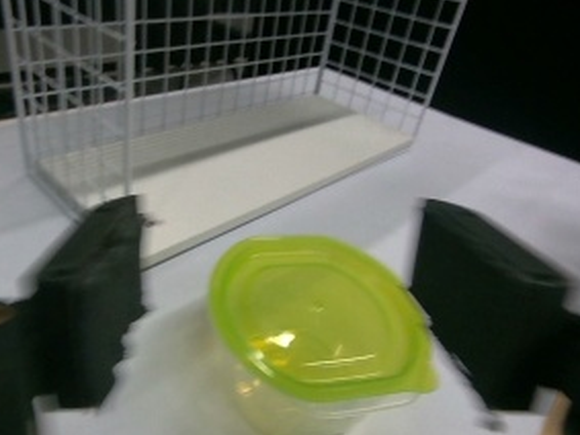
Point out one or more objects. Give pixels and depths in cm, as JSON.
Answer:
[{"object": "translucent yellow-green lidded plastic container", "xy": [316, 323], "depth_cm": 20.5}]

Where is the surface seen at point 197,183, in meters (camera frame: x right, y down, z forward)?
(-0.079, -0.029, 0.372)

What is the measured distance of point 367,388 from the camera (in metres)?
0.181

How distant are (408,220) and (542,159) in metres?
0.310

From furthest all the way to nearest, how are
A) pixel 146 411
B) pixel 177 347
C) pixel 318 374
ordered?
pixel 177 347 → pixel 146 411 → pixel 318 374

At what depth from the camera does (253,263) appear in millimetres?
229

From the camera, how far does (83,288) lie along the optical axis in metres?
0.059

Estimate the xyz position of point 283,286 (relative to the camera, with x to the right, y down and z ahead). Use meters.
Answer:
(-0.004, 0.034, 0.221)

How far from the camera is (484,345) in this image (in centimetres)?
8.3

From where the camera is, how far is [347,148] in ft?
1.617

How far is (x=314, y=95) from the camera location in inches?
24.37

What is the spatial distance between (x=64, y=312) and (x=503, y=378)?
0.071 m

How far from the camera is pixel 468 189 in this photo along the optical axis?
0.497 metres

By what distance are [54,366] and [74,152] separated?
35.8 cm

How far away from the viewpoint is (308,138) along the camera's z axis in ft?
1.628

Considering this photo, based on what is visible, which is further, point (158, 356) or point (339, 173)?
point (339, 173)

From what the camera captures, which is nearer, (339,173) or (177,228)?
(177,228)

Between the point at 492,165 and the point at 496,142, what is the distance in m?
0.088
